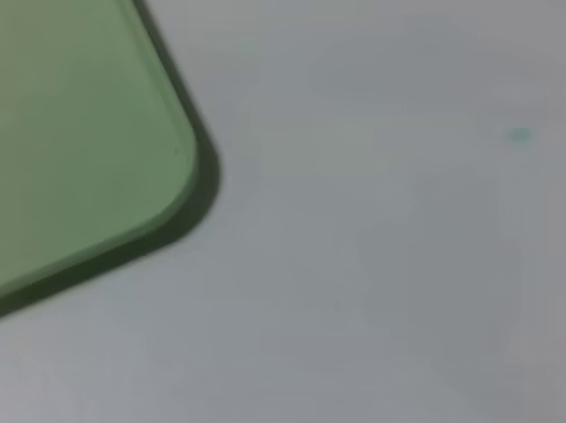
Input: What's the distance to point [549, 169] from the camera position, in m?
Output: 0.405 metres.
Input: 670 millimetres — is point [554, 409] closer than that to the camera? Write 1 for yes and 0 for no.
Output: 1
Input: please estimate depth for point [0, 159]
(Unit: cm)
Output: 43.7 centimetres.
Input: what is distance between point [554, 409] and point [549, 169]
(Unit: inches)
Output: 3.7 inches.
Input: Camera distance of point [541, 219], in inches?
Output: 15.6 inches.
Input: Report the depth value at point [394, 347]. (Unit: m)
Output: 0.378 metres.
